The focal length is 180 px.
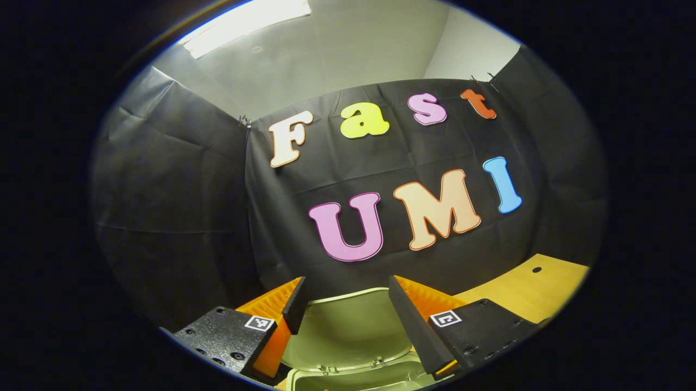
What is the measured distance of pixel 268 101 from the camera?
1645 millimetres

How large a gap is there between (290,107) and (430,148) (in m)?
0.824

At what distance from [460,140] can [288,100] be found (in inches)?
77.46

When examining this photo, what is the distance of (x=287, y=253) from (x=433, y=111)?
1005mm

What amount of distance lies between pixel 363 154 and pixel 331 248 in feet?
1.438

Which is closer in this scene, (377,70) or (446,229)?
(446,229)

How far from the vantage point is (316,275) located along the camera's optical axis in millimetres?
604

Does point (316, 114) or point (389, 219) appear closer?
point (389, 219)

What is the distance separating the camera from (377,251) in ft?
1.913

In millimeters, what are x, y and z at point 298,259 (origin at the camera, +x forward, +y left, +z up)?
(625, 195, -282)

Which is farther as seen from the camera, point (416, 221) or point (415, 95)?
point (415, 95)

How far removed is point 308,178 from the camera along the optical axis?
0.687 meters

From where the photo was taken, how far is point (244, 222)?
662 mm

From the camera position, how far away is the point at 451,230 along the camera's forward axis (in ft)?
1.825

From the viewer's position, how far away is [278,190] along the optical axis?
69.9cm

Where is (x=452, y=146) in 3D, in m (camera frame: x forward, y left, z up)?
(0.624, -0.456, 0.251)

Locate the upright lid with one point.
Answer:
[348, 325]

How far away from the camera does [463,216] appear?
555 mm
